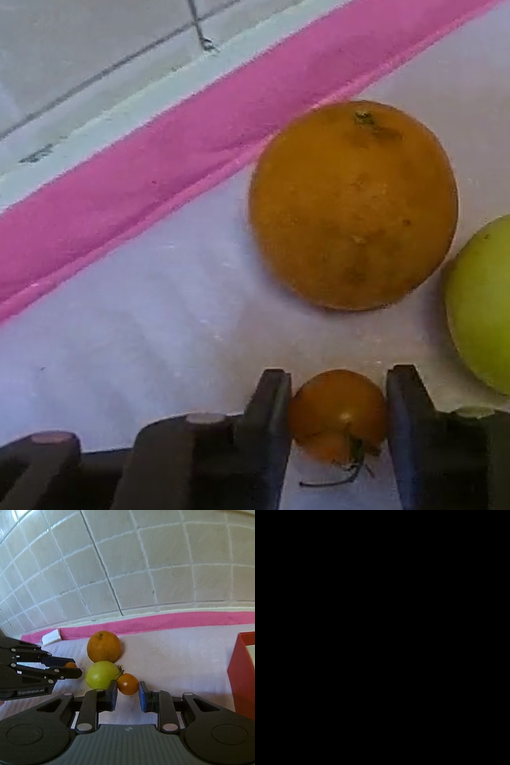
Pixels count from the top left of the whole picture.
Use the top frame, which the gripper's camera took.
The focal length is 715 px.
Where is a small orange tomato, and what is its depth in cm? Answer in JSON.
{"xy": [335, 416], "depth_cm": 14.2}
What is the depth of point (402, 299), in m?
0.20
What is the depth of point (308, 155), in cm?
18.3
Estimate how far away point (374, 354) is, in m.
0.20
